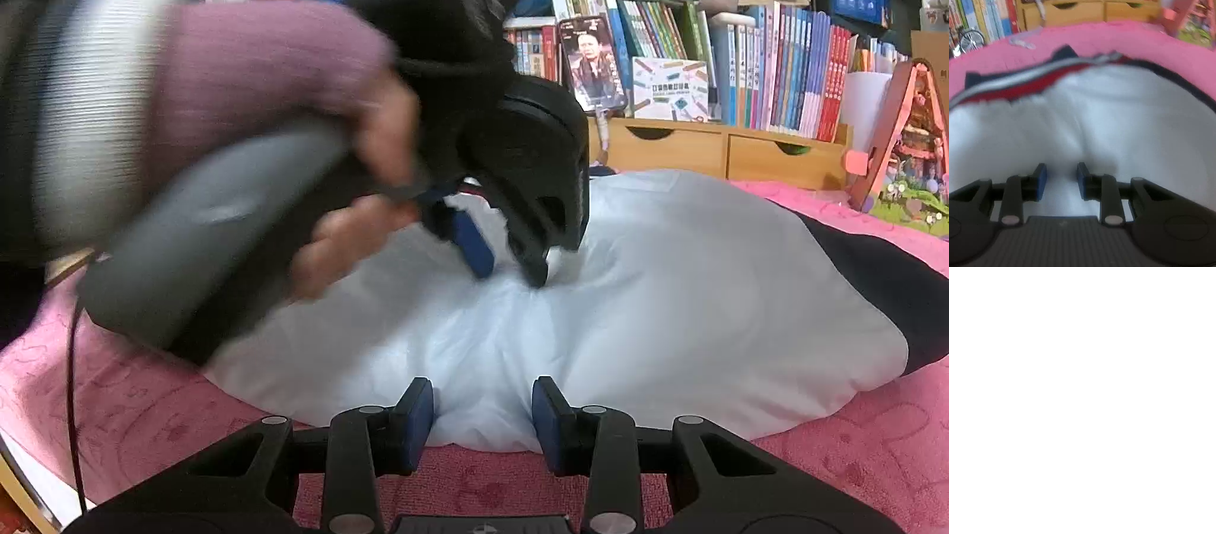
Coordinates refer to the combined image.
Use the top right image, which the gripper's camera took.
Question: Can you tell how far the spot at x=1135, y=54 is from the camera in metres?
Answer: 0.315

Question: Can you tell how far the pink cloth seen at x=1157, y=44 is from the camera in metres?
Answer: 0.364

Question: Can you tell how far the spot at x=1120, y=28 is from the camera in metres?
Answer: 0.415

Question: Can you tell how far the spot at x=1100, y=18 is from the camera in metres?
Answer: 0.429

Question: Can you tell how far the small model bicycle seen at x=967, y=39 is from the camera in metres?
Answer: 0.322

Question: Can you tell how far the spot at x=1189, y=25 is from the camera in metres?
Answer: 0.377

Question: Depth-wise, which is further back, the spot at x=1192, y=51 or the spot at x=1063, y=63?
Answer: spot at x=1192, y=51

